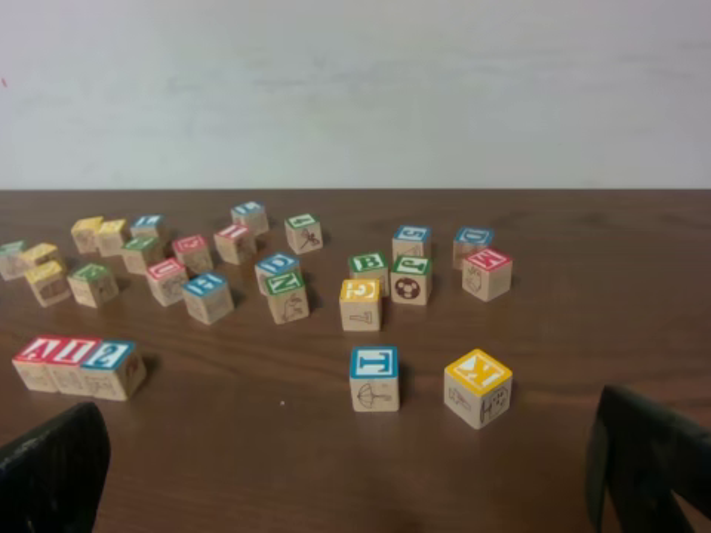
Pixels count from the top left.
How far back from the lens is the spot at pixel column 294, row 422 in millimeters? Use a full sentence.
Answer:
The spot at pixel column 294, row 422 is at a depth of 312 mm.
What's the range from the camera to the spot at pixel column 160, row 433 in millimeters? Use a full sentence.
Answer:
Relative to the camera, the spot at pixel column 160, row 433 sits at a depth of 313 mm.
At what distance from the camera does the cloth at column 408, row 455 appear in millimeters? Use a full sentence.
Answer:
I'd need a view that shows the cloth, and this one doesn't.
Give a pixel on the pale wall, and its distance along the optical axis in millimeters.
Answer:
column 344, row 89, 577 mm
